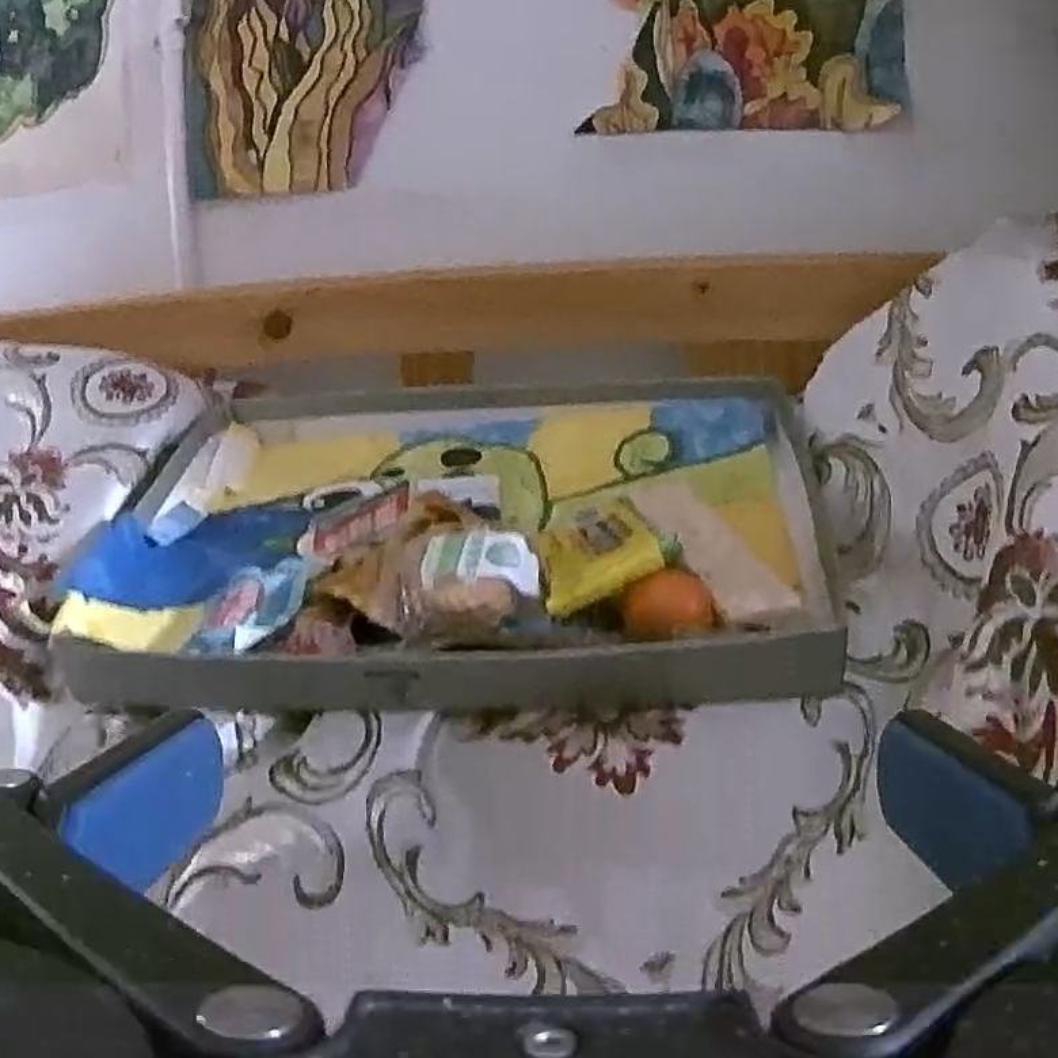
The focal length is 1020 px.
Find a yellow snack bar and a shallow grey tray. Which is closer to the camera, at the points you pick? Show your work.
Yellow snack bar: pixel (602, 547), depth ≈ 43.6 cm
Shallow grey tray: pixel (806, 657), depth ≈ 38.7 cm
Depths: 38.7 < 43.6
Closer to the camera: shallow grey tray
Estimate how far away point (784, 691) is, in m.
0.40
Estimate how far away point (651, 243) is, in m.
0.71
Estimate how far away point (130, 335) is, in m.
0.67
